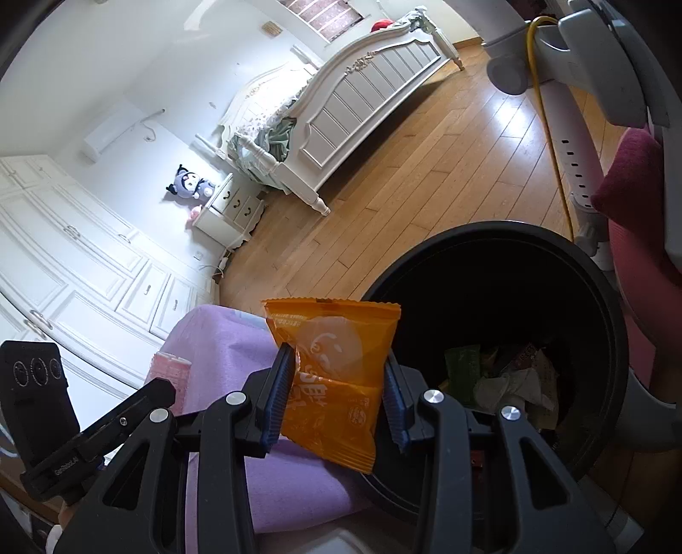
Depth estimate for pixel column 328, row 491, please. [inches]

Approximately 6.7 in.

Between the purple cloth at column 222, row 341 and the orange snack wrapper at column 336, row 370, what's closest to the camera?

The orange snack wrapper.

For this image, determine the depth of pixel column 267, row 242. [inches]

Depth: 84.9 in.

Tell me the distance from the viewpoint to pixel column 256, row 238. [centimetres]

244.8 cm from the camera.

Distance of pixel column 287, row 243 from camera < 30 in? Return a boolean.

False

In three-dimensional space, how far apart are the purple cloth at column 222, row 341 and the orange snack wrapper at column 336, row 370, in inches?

Straight line: 7.3 in.

